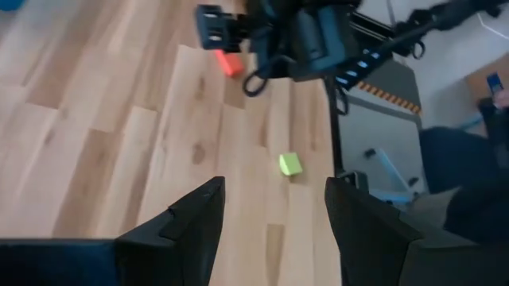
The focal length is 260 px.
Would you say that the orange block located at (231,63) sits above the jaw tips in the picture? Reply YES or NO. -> YES.
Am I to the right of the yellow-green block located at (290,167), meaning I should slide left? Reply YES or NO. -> NO
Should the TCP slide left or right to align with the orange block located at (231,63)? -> In the photo, the orange block located at (231,63) is found to the left of the gripper.
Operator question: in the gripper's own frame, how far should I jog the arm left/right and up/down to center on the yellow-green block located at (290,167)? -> To center the yellow-green block located at (290,167) on the tool axis, the gripper moves 1.8in right and 4.9in down.
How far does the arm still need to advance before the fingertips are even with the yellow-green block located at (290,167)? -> The approach depth from the fingertips to the yellow-green block located at (290,167) is about 11.5in.
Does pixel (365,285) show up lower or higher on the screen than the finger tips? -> In the image, pixel (365,285) appears lower than the finger tips.
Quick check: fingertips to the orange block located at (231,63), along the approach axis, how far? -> Along where the gripper points, the separation between its tips and the orange block located at (231,63) is 15.6in.
